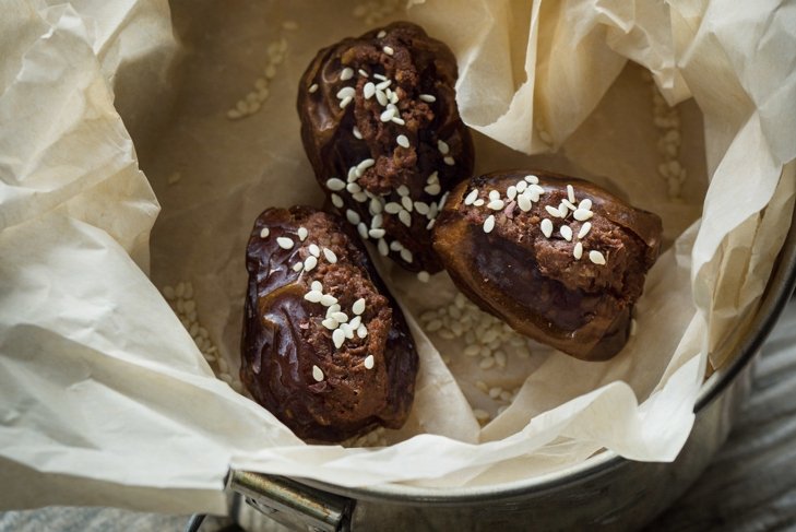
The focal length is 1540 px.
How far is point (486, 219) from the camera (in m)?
0.265
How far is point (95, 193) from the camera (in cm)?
26.5
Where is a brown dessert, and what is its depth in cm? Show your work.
Position in the image: (387, 136)
Edge pixels: (369, 33), (408, 269)
Span in the image = √((408 - 369)² + (269 - 33)²) = 239 px
True span ≈ 4.3 cm
Depth = focal length × true span / span in the image = 1540 × 4.3 / 239 = 27.7 cm
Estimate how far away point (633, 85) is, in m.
0.301
